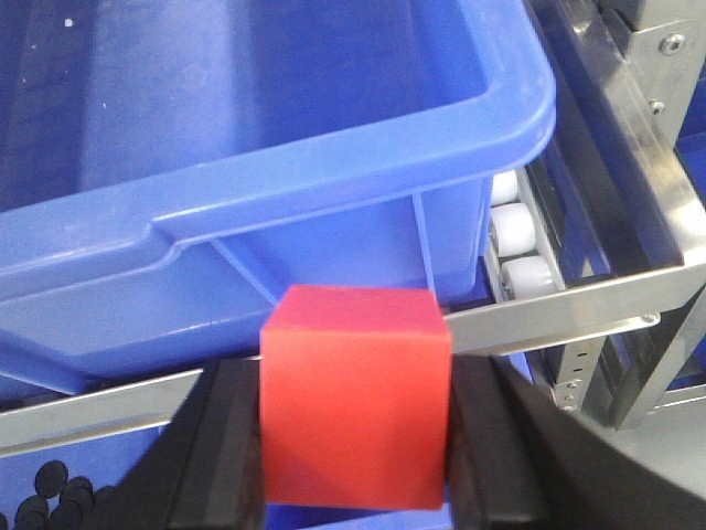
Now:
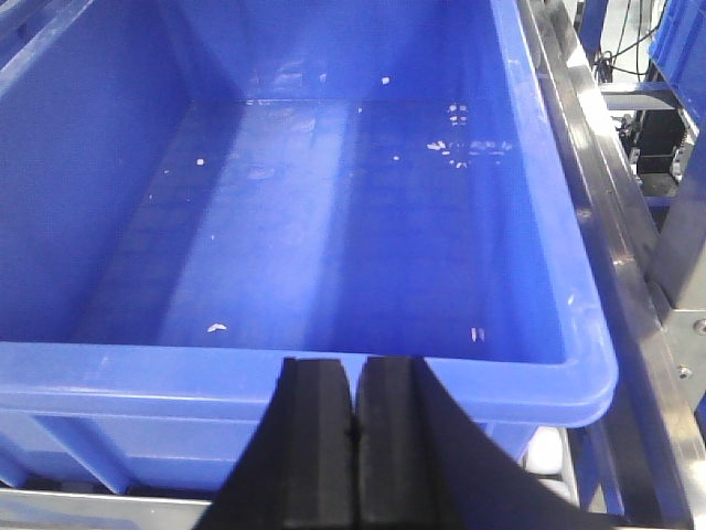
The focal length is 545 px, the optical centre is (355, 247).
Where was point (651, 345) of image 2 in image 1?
[615, 84]
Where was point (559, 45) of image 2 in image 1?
out of view
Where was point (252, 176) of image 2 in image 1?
[130, 21]
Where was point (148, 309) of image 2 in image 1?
hidden
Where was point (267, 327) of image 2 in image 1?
hidden
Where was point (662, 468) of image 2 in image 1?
[643, 211]
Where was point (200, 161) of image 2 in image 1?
[68, 22]
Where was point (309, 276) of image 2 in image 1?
[224, 118]
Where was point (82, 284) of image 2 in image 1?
out of view
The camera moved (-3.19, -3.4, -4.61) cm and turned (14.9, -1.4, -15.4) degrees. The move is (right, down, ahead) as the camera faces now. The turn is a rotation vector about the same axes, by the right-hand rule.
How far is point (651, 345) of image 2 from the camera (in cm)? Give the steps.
Same point in image 1: (615, 84)
Lens distortion: small
With the camera's turn undone = (615, 84) rotated by (-14.9, 1.4, 15.4) degrees = (639, 302)
Disparity in y = 302 - 345 = -43 px
Pixels from centre = 302 - 247 = 55 px
Depth = (focal length * move down - pixels from centre * move ahead) / disparity = (545 * (-3.4) - 55 * (-4.61)) / (-43) = (-1853 - (-253.55)) / (-43) = -1599.45 / (-43) = 37.2 cm
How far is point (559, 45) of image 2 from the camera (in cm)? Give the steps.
Same point in image 1: out of view, so can't triangulate
Estimated depth ≈ 71.5 cm
